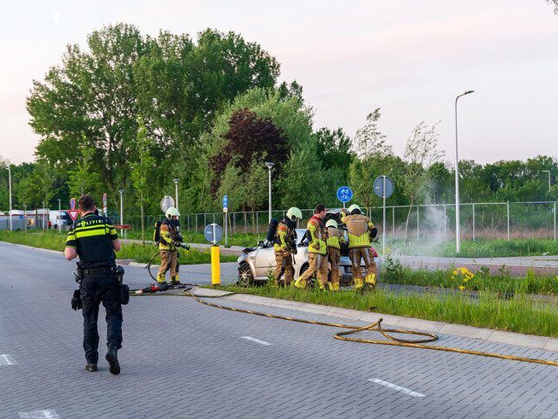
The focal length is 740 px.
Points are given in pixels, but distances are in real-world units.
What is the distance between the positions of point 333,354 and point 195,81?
5623 cm

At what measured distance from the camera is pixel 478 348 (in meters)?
9.33

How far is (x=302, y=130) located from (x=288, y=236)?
3971cm

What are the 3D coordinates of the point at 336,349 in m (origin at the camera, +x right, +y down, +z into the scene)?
(0.75, 1.80, 9.50)

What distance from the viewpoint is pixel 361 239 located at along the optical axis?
14.7 meters

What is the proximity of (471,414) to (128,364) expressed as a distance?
164 inches

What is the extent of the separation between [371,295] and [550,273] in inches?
234

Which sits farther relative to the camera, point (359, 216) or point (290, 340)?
point (359, 216)

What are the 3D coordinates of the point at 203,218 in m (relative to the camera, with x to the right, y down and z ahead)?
(-5.62, 0.63, 54.67)

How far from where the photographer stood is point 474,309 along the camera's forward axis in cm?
1094

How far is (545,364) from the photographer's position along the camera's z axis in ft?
27.0

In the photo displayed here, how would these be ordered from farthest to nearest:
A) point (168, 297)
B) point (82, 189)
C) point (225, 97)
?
point (225, 97) → point (82, 189) → point (168, 297)

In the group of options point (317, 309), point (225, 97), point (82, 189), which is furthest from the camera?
point (225, 97)

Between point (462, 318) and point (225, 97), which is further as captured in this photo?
point (225, 97)

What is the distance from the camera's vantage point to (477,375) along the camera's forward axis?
7.77 meters

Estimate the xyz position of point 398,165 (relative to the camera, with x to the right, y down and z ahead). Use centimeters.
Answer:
(567, -206, 3505)

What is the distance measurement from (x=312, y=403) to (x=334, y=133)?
6480cm

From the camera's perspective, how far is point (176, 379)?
25.3 ft

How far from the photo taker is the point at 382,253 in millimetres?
21087

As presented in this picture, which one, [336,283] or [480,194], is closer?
[336,283]

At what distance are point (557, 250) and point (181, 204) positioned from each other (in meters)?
35.1

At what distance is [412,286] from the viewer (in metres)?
16.3

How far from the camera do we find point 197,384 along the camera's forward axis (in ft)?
24.4
